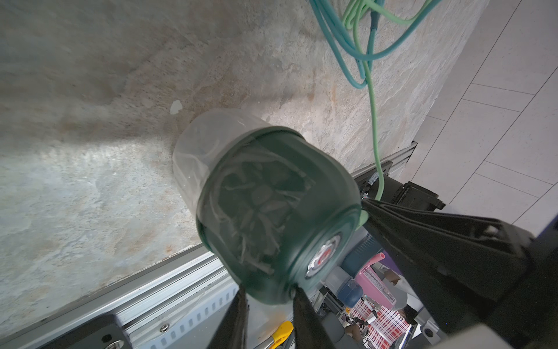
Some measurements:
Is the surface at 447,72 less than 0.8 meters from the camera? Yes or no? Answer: Yes.
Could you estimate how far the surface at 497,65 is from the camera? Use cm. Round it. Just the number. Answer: 48
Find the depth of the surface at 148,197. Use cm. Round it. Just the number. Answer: 14
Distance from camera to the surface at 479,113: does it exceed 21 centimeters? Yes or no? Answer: Yes.
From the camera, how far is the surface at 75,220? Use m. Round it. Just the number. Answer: 0.11
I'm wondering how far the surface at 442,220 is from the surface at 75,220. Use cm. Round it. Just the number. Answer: 24
